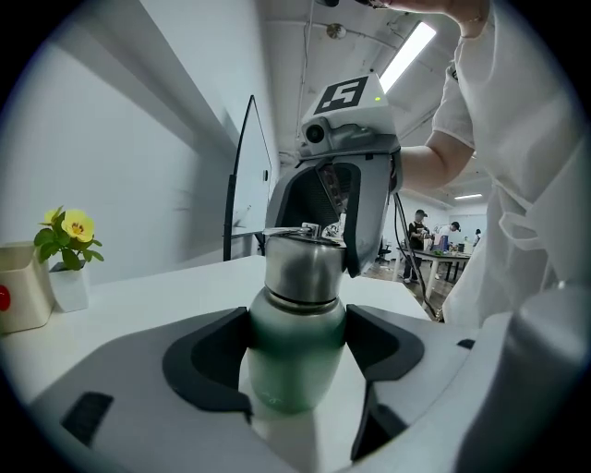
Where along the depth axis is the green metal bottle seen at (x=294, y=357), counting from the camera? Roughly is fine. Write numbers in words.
seventy-two millimetres
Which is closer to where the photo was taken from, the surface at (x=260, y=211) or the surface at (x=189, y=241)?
the surface at (x=189, y=241)
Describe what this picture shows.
A gripper holds a green and silver bottle on a white table while a second gripper device reaches its top, with a person in white on the right and other people in the background.
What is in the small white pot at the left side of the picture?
It is a plant with yellow flowers and green leaves.
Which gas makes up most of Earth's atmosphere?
Nitrogen makes up most of Earth's atmosphere.
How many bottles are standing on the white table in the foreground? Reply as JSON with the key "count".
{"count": 1}
